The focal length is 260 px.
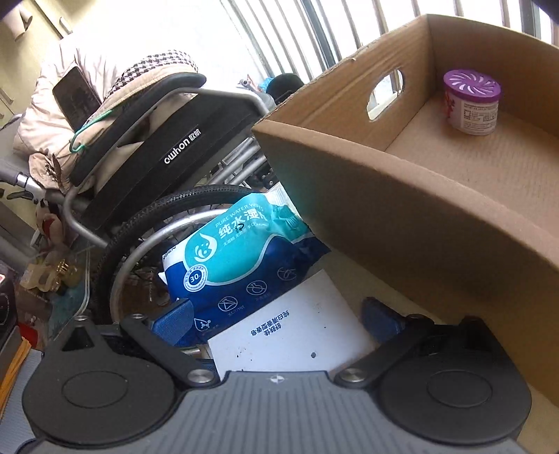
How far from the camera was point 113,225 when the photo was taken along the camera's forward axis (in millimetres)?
424

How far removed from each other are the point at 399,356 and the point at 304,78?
1.21 m

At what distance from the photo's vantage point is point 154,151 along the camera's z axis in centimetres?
40.2

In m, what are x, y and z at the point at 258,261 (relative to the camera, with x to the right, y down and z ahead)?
(-0.012, 0.014, 0.167)

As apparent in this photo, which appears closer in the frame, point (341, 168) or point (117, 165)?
point (341, 168)

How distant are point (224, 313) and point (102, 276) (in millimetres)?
367

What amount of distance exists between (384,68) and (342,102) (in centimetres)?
6.8

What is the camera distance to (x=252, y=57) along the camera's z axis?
3.853 feet

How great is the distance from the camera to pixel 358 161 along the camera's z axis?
0.09m

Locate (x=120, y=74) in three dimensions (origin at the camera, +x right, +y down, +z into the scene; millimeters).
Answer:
(-269, -286, 322)

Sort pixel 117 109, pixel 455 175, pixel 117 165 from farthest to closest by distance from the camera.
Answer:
1. pixel 117 165
2. pixel 117 109
3. pixel 455 175

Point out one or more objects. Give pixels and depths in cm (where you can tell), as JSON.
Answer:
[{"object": "white box", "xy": [297, 335]}, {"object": "purple-lidded jar", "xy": [472, 101], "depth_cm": 16.7}, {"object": "cardboard box", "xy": [402, 217], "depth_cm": 9.7}]

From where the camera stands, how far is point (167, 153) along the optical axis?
0.42 metres

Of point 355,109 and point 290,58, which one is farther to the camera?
point 290,58

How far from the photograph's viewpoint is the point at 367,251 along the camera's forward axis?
0.511 feet

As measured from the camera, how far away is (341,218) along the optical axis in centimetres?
14.7

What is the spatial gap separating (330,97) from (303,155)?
74 mm

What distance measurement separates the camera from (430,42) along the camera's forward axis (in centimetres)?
19.7
